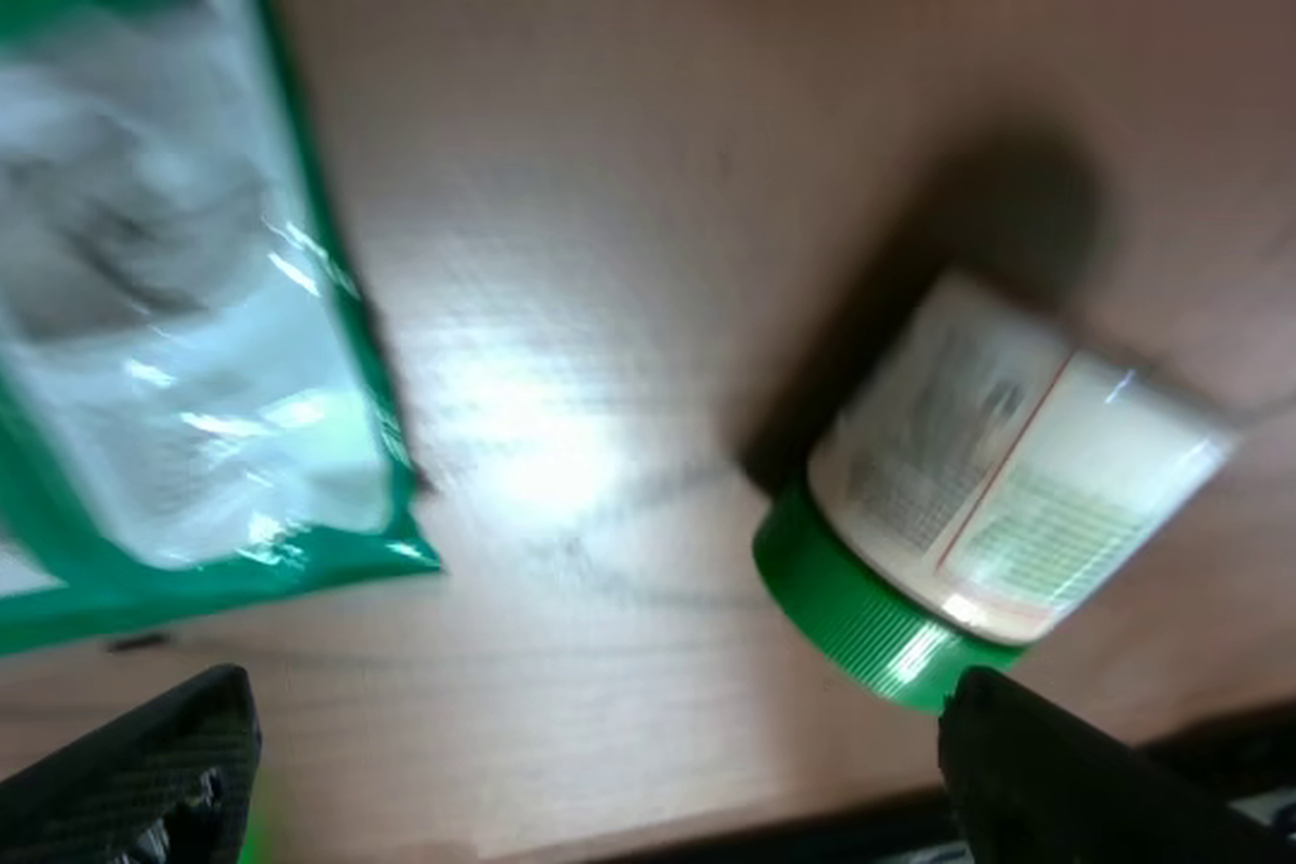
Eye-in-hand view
### Judging from the image, how far is the mint-green packet located at (x=121, y=466) from the jar located at (x=1011, y=459)? I need it in cm. Number only.
17.7

### For my lab report, what is the width of the jar? I need it in cm. Number only.
8.2

